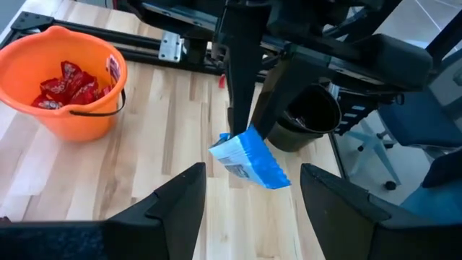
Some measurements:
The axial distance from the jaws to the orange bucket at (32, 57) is 28cm.
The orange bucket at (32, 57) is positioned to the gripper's left.
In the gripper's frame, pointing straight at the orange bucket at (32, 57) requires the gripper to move up.
